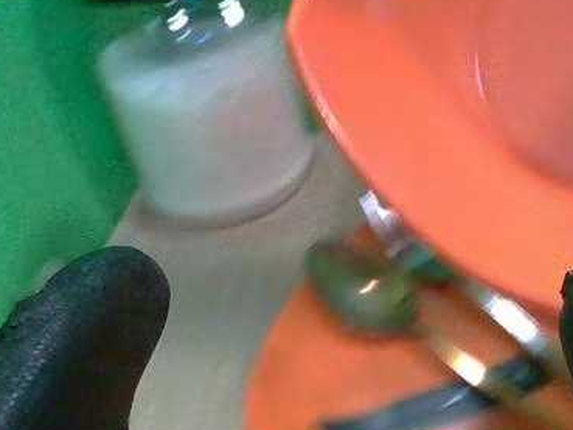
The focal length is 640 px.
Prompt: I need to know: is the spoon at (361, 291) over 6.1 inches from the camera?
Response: yes

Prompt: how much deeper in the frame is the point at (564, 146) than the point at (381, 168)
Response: 1.7 inches

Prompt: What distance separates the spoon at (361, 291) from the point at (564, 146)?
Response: 4.1 inches

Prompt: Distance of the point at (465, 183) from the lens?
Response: 6.6 inches

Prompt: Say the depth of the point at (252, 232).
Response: 13.9 inches

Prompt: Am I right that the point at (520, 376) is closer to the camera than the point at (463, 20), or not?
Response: no

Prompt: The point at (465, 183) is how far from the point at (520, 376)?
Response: 3.9 inches

